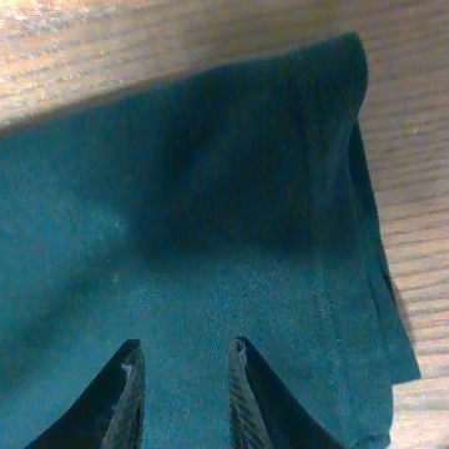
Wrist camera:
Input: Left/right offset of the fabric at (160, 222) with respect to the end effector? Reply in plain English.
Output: Close to 1.0 cm left.
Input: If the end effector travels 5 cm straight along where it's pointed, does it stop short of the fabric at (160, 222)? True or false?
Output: true
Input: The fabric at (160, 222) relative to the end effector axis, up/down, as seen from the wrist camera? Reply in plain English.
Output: That's 0.9 cm up, gripper frame.
